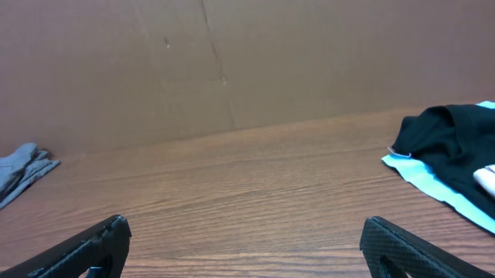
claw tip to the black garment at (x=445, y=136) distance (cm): 38.9
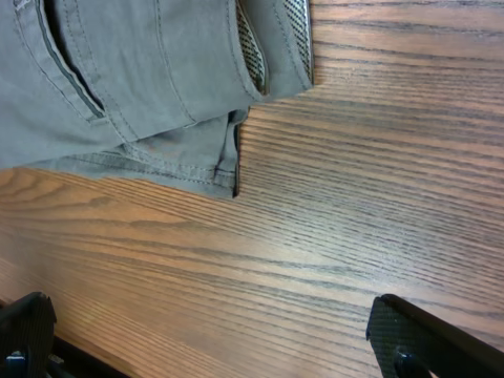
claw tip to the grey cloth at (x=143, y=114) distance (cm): 13.4
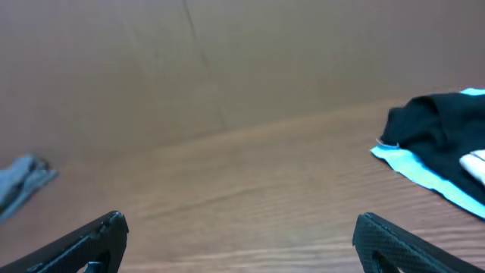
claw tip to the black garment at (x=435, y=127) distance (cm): 38.4
